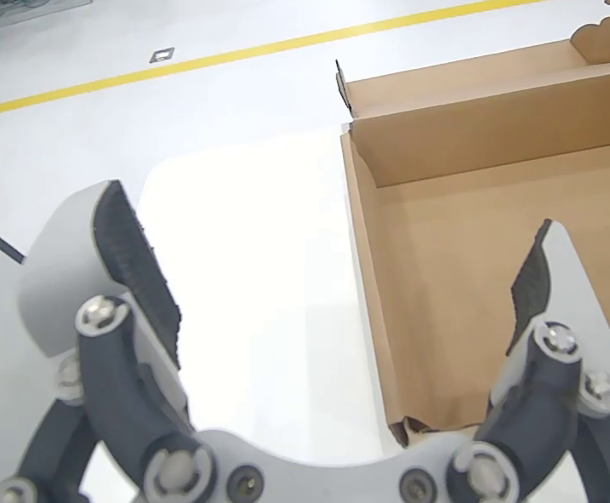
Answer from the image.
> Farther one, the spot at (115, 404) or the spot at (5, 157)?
Of the spot at (115, 404) and the spot at (5, 157), the more distant from the viewpoint is the spot at (5, 157).
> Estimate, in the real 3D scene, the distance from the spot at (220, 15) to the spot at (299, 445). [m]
Between the spot at (220, 15) and the spot at (299, 445), the distance is 2.376 m.
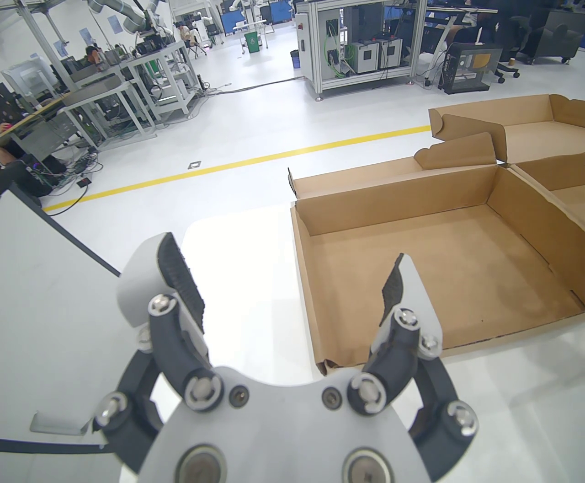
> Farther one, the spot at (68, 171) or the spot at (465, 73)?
Of the spot at (68, 171) and the spot at (465, 73), the more distant from the viewpoint is the spot at (68, 171).
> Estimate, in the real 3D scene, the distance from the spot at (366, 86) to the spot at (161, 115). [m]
Between the spot at (366, 86) and the spot at (161, 115), the distance is 2.757 m.
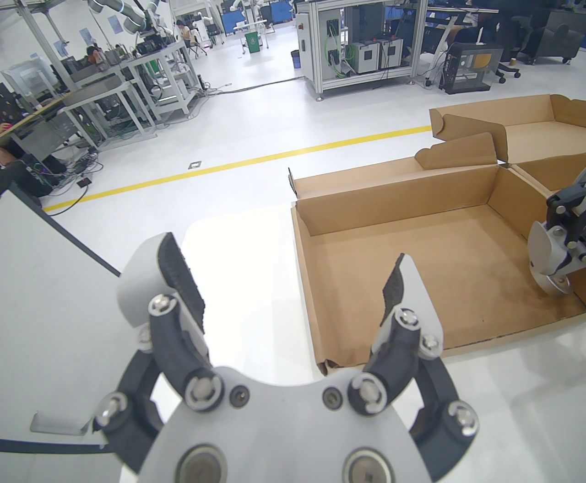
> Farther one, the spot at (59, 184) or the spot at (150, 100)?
Of the spot at (59, 184) and the spot at (150, 100), the more distant from the viewpoint is the spot at (150, 100).
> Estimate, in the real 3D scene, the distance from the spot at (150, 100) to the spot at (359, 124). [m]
Between the spot at (150, 100) and the spot at (359, 124), the distance is 2.555 m.
